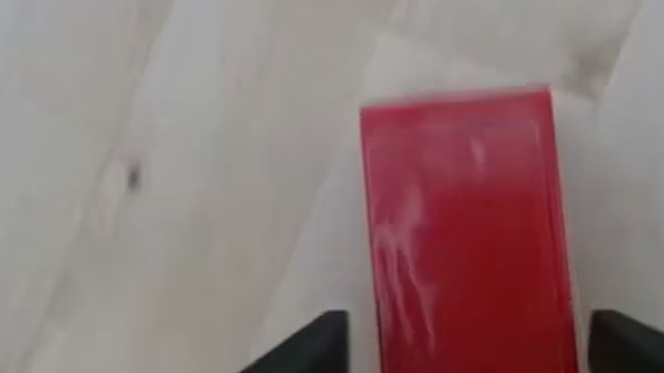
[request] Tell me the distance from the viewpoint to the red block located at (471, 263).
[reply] I'd estimate 9.1 centimeters.
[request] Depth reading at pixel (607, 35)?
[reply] Estimated at 11.4 centimeters.
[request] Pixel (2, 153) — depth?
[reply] 14.5 centimeters or so.
